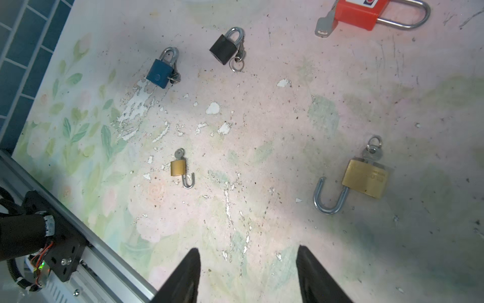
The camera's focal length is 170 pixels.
If a flashlight at the larger brass padlock seen at column 365, row 180 were aimed straight at the small brass padlock seen at column 178, row 168, which way across the photo would its beam point, left or right? Return JSON.
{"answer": "left"}
Seen from the camera, to align the gripper with the small brass padlock seen at column 178, row 168, should I move the gripper right or left? Return JSON.
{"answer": "left"}
To push the larger brass padlock seen at column 365, row 180 out of the shot without it ever being centred, should the camera turn right or left? Return JSON.
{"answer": "left"}
